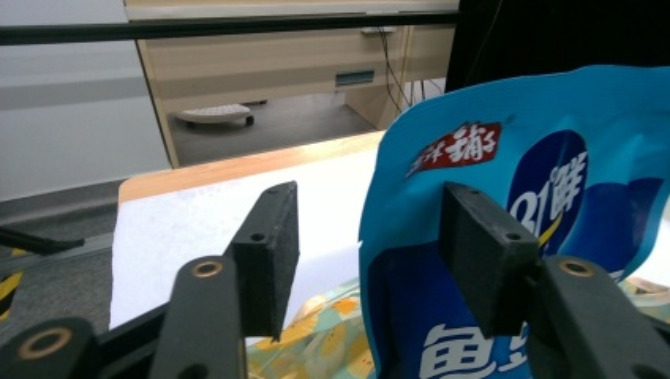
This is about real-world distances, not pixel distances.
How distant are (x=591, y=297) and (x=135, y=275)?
39.2 cm

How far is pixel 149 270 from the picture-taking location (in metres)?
0.357

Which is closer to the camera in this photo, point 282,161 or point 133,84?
point 282,161

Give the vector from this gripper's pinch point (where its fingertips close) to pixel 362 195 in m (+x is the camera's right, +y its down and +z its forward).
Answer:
(0.028, 0.000, 0.369)

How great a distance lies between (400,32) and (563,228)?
1.673m

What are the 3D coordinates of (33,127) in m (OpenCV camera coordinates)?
(-1.050, -0.218, 1.184)

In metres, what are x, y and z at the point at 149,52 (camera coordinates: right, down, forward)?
(-0.684, -0.503, 1.251)

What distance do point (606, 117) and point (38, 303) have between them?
53.92 inches

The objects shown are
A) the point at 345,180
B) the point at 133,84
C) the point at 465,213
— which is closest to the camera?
the point at 465,213

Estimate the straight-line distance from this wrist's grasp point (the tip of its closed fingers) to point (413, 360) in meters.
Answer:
0.074

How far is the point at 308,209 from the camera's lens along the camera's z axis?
0.452m

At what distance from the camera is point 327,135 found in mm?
1971

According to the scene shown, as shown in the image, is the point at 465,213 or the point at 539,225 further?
the point at 539,225

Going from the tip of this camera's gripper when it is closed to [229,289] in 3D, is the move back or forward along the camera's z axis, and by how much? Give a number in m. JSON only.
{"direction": "back", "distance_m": 0.051}

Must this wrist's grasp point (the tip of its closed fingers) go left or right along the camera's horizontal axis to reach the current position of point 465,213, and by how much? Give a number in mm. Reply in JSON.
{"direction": "right", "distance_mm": 23}

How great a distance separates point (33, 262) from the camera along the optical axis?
1128mm

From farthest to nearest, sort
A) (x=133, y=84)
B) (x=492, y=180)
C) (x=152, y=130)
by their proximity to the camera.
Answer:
1. (x=152, y=130)
2. (x=133, y=84)
3. (x=492, y=180)

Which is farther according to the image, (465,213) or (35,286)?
(35,286)

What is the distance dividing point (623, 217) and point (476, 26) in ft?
4.952

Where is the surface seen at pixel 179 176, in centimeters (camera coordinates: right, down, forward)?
(-24.2, -2.1, 53.0)

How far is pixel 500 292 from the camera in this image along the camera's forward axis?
0.237 ft

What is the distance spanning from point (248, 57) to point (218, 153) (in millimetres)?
548

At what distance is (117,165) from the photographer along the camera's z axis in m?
1.376

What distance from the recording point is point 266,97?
5.031 ft

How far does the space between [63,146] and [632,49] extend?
6.481 feet

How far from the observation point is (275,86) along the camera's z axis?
5.002ft

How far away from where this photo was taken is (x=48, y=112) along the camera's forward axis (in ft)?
3.874
